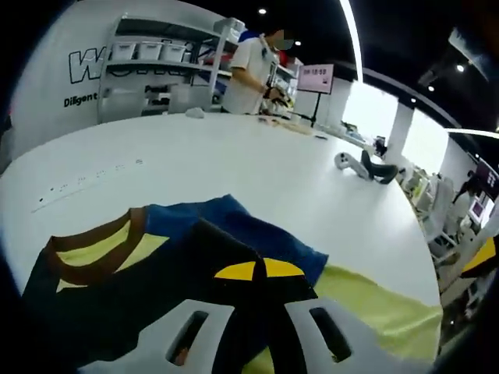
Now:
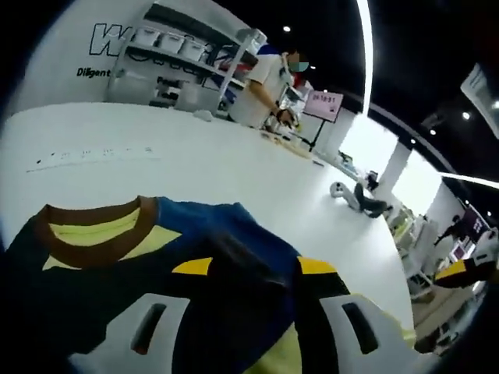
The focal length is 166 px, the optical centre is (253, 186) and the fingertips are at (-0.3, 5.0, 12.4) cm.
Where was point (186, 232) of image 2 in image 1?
[174, 235]
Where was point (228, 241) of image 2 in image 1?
[214, 238]
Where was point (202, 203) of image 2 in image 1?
[192, 203]
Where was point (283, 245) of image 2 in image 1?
[277, 231]
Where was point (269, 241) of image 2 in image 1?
[263, 230]
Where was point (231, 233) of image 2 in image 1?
[219, 228]
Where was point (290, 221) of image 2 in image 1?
[298, 201]
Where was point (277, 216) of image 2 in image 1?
[283, 199]
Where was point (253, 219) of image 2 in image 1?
[244, 209]
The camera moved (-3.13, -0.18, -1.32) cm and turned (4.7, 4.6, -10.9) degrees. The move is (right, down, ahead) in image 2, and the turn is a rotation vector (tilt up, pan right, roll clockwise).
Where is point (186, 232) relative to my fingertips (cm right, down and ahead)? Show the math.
Match in image 1: (174, 235)
Lens distortion: too large to triangulate
Depth by eye ≈ 14.3 cm
Right of the camera ≈ -6.3 cm
Down from the camera ≈ 4.3 cm
From the fingertips = (right, down, depth) − fingertips = (-6.3, 4.3, 14.3) − (-0.3, 5.0, 12.4) = (-6.0, -0.7, 1.9) cm
If I closed now, would that point be between the fingertips? no
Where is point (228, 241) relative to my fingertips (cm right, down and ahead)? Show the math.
Match in image 1: (214, 238)
Lens distortion: small
Corrected for the turn = (214, 238) rotated by (-4.7, -4.6, 10.9) degrees = (187, 245)
Parallax in x = 187 − 228 = -41 px
Pixels from centre = 187 − 253 = -66 px
Depth = (focal length × move right − pixels from centre × move ahead) ÷ parallax = (166 × (-3.13) − (-66) × (-1.32)) ÷ (-41) = (-519.58 − 87.12) ÷ (-41) = -606.7 ÷ (-41) = 14.8 cm
Right of the camera ≈ -2.3 cm
Down from the camera ≈ 5.2 cm
From the fingertips = (right, down, depth) − fingertips = (-2.3, 5.2, 14.8) − (-0.3, 5.0, 12.4) = (-2.0, 0.2, 2.4) cm
If I closed now, would that point be between the fingertips? no
